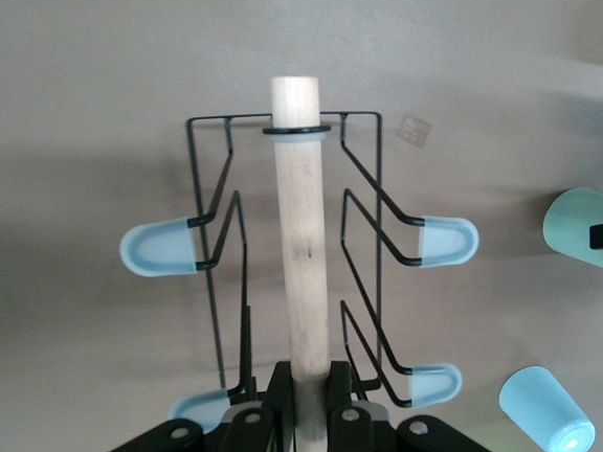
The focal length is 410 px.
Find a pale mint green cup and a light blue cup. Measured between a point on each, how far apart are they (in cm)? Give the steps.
Pale mint green cup: at (580, 208), depth ≈ 39.9 cm
Light blue cup: at (536, 402), depth ≈ 46.1 cm
Gap across the image ≈ 21.9 cm
Depth gap = 46.1 - 39.9 = 6.2 cm
Straight-line distance = √(gap across the image² + depth gap²) = √(21.9² + 6.2²) = 22.8 cm
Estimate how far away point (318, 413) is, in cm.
14.5
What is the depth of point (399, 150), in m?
0.376
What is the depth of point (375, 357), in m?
0.437
